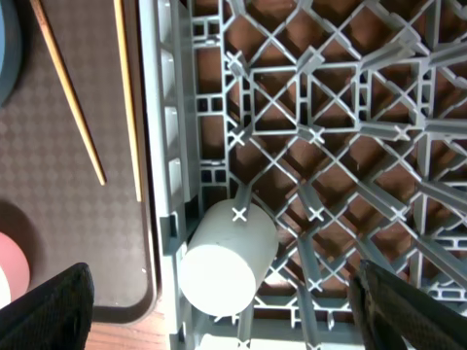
Lengthwise, the white cup at (227, 261) comes in at around 0.10 metres.
The white cup at (227, 261) has a width of 0.06 metres.
The photo places the white cup at (227, 261) at a depth of 0.23 metres.
